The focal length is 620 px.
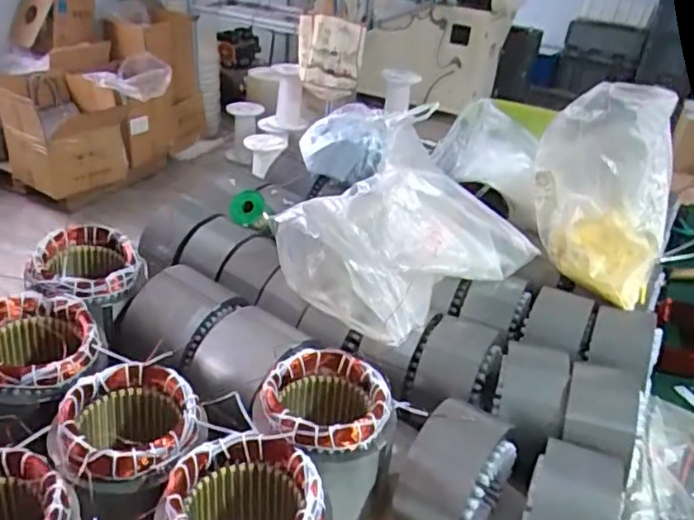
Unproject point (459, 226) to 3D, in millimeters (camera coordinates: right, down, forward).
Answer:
(164, -49, 908)

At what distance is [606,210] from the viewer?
938 mm

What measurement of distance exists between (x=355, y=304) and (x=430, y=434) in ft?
0.756

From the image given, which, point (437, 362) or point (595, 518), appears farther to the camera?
point (437, 362)

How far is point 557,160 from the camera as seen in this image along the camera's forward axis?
97.7 cm

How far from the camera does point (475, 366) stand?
781 mm

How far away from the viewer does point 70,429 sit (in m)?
0.573

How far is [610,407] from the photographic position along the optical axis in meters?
0.735

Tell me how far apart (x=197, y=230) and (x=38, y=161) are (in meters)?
2.031

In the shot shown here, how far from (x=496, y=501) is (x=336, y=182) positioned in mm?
656

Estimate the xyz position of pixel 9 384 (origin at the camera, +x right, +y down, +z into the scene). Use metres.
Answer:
(-0.361, 0.133, 0.639)

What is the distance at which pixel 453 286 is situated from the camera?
931 millimetres

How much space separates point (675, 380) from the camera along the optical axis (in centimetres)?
98.6

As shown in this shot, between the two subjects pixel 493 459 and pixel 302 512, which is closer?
pixel 302 512

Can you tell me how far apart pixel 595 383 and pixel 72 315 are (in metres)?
0.636

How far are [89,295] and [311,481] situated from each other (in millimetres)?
407

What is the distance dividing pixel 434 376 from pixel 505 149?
0.525 m

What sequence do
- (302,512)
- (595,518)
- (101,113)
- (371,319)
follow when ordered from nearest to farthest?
1. (302,512)
2. (595,518)
3. (371,319)
4. (101,113)

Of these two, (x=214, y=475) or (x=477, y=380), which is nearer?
(x=214, y=475)

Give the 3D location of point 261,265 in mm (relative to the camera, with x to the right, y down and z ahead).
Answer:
(-129, 8, 924)

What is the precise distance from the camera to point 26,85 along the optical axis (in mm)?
2385

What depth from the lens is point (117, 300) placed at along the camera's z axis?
2.630ft

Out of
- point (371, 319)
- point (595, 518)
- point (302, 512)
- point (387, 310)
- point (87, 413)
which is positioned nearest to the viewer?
point (302, 512)
